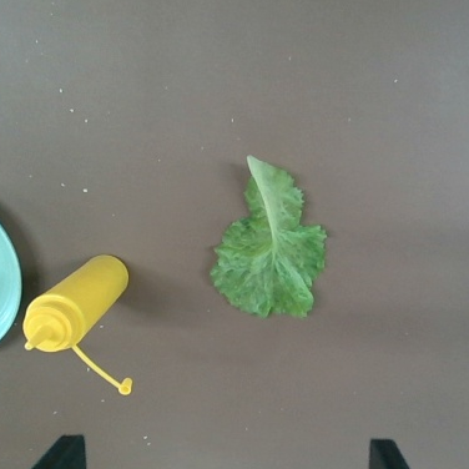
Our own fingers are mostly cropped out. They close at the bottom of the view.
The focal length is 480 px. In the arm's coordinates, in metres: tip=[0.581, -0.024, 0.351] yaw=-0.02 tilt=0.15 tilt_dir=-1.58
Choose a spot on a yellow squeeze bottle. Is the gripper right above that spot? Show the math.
Yellow squeeze bottle: at (62, 314)
Going straight down, the gripper lands at: (249, 244)
Error right in the image ≈ -0.142 m
Error up in the image ≈ -0.026 m
Image right, in the arm's axes = (cos(yaw), sin(yaw)) = (cos(-0.02), sin(-0.02)) = (1.000, -0.020)
Image up, in the arm's axes = (-sin(yaw), cos(yaw)) = (0.020, 1.000)
Move = error right · image right + error up · image up = -0.142 · (1.000, -0.020) + (-0.026) · (0.020, 1.000) = (-0.143, -0.023) m
Target = tip + move = (0.581, -0.024) + (-0.143, -0.023) = (0.438, -0.047) m
Distance to move = √((-0.143)² + (-0.023)²) = 0.145 m
Lined up (within 0.02 m)? 0.145 ≥ 0.02, so no
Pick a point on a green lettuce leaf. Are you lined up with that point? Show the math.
Green lettuce leaf: at (270, 256)
Going straight down, the gripper lands at: (249, 244)
Error right in the image ≈ 0.020 m
Error up in the image ≈ -0.011 m
Image right, in the arm's axes = (cos(yaw), sin(yaw)) = (cos(-0.02), sin(-0.02)) = (1.000, -0.020)
Image up, in the arm's axes = (-sin(yaw), cos(yaw)) = (0.020, 1.000)
Move = error right · image right + error up · image up = 0.020 · (1.000, -0.020) + (-0.011) · (0.020, 1.000) = (0.020, -0.011) m
Target = tip + move = (0.581, -0.024) + (0.020, -0.011) = (0.601, -0.035) m
Distance to move = √(0.020² + (-0.011)²) = 0.023 m
Lined up (within 0.02 m)? 0.023 ≥ 0.02, so no
